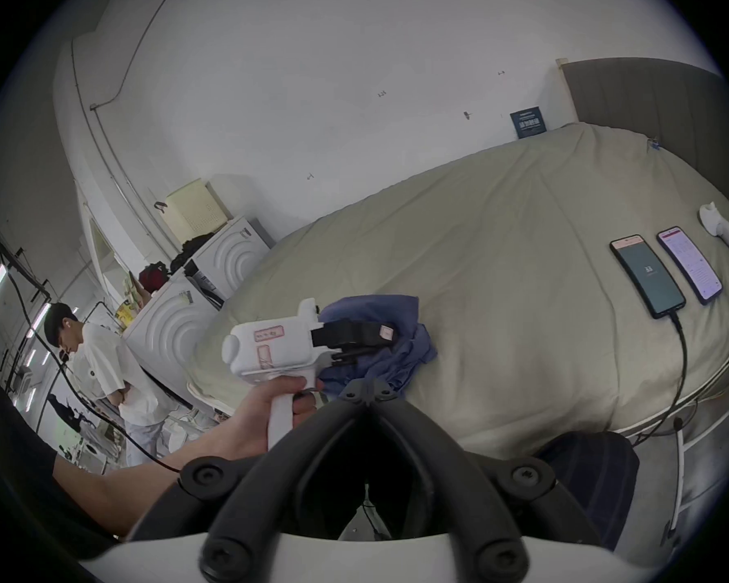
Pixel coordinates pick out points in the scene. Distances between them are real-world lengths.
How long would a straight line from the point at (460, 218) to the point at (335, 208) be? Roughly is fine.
1075 millimeters.
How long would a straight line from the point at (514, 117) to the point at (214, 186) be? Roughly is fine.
2155 millimeters.
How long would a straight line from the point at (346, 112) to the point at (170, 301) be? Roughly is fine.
1406 millimeters.
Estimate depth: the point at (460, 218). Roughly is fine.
531 millimeters.
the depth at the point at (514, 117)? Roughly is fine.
776 millimeters.
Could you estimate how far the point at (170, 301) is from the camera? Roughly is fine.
980 millimeters.
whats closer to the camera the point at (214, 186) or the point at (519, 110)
The point at (519, 110).
